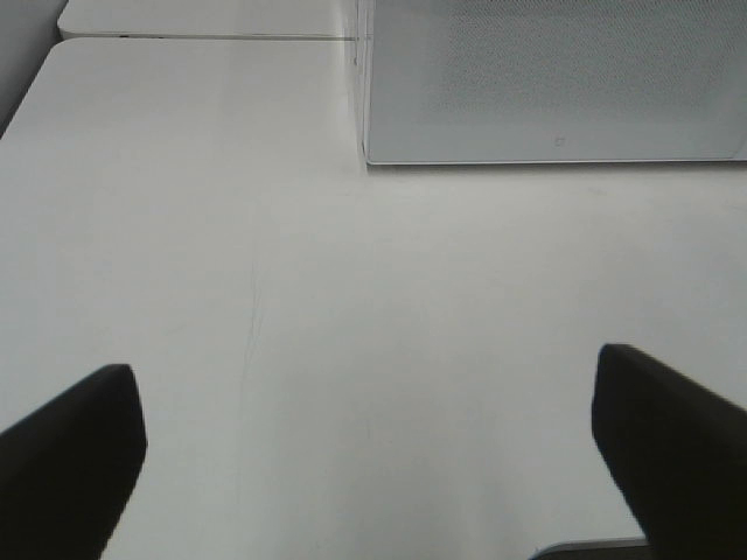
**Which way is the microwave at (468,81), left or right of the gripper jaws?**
Right.

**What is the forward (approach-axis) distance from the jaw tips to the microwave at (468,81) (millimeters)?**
398 millimeters.

